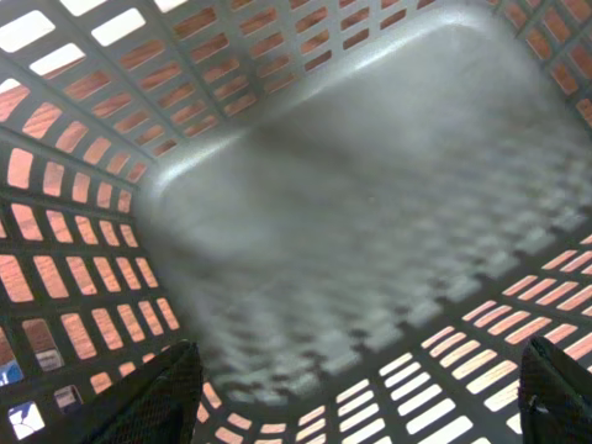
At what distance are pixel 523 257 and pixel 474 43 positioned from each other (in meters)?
0.187

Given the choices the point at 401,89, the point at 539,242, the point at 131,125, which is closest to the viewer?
the point at 131,125

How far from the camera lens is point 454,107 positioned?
0.327 m

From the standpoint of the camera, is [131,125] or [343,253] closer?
[131,125]

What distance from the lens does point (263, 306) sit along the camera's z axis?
1.046ft

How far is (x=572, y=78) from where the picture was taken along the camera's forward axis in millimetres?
303

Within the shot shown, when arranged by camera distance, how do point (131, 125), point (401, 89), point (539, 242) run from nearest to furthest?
point (131, 125)
point (539, 242)
point (401, 89)

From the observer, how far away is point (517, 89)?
32.5 centimetres

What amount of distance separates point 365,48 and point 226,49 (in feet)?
0.422

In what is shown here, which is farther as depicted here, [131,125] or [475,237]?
[475,237]

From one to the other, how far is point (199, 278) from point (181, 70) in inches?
6.09

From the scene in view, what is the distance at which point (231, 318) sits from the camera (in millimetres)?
319

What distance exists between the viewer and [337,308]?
1.028 feet

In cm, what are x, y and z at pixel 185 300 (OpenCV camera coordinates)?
(-8.5, 6.1, 32.0)

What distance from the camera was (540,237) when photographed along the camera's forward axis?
30.5 cm

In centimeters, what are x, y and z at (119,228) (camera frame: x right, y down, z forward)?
(-13.2, 0.5, 31.2)

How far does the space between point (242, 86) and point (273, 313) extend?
0.575 ft

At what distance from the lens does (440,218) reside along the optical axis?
0.315 m

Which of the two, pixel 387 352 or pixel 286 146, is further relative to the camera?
pixel 286 146

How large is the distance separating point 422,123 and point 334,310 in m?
0.169

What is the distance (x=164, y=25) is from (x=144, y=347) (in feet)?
0.626

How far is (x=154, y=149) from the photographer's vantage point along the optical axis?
31.4cm

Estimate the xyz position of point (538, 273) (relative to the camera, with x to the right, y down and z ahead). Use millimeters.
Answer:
(189, 40, 296)
